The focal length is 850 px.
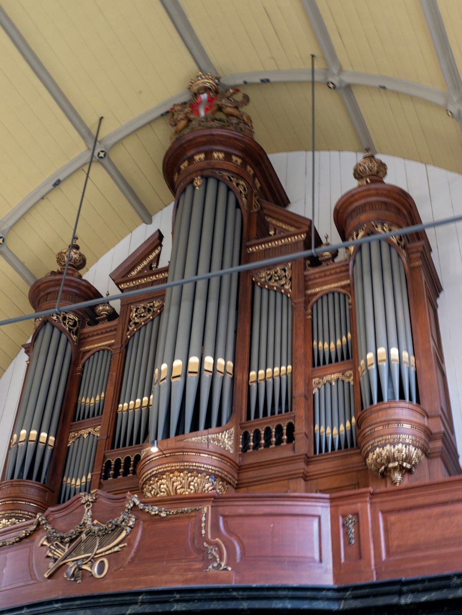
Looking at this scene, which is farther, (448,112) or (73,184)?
(73,184)

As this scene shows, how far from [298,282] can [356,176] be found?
58.2 inches

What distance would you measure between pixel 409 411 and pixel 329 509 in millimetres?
1229

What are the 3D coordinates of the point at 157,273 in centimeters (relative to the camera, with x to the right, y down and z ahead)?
(-90, -42, 1038)

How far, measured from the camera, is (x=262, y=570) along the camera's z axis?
6457 millimetres

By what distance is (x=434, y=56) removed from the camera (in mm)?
9164

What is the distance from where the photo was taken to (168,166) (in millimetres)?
10742

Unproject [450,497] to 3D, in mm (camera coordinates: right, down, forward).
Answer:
(1647, 1427, 6398)

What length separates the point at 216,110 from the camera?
35.3 ft

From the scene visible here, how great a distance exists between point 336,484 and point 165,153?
5.03 m

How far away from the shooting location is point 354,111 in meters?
10.7

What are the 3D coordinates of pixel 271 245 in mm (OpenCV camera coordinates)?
(464, -715, 9789)

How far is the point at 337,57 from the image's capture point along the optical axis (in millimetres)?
10133

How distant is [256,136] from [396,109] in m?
2.15

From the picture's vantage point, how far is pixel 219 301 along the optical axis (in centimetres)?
912

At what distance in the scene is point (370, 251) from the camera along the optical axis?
8852 mm

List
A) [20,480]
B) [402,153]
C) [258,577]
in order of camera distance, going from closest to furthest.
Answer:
1. [258,577]
2. [20,480]
3. [402,153]

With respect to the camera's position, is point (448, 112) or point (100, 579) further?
point (448, 112)

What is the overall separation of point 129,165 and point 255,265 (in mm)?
4474

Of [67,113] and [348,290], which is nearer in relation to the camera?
[348,290]

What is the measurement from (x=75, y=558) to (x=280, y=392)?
2.58 m

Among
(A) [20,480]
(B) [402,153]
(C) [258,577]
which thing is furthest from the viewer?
(B) [402,153]

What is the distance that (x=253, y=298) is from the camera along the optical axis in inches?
372
